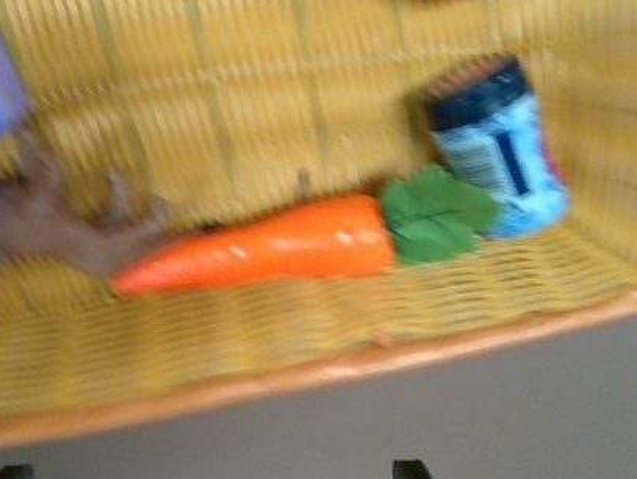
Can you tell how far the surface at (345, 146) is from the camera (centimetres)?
Around 32 centimetres.
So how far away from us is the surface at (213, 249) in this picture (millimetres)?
Around 303 millimetres.
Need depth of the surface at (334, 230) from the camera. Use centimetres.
The surface at (334, 230) sits about 30 centimetres away.
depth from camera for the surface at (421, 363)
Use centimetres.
Somewhere near 30 centimetres.
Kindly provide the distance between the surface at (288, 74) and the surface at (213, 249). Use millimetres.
94 millimetres
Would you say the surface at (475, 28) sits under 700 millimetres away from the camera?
yes
